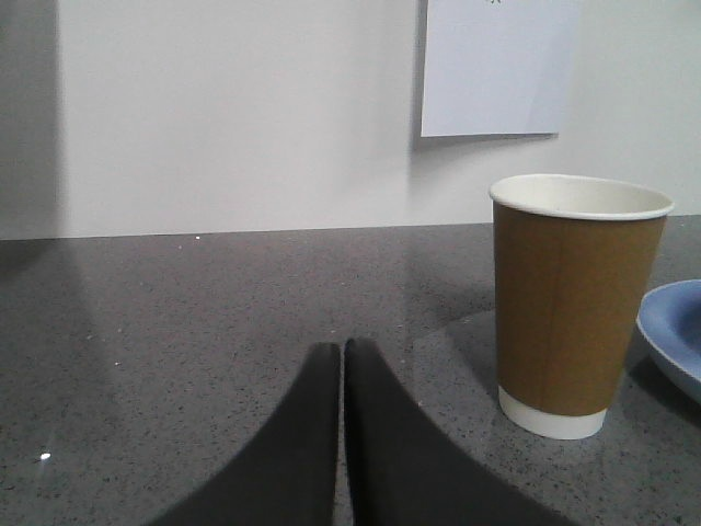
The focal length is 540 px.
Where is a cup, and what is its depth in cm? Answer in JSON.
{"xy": [575, 238], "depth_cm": 24.9}
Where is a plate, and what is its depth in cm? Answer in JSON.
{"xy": [670, 309], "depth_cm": 40.4}
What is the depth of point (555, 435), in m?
0.296
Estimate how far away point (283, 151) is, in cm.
66.1
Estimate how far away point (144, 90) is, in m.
0.623
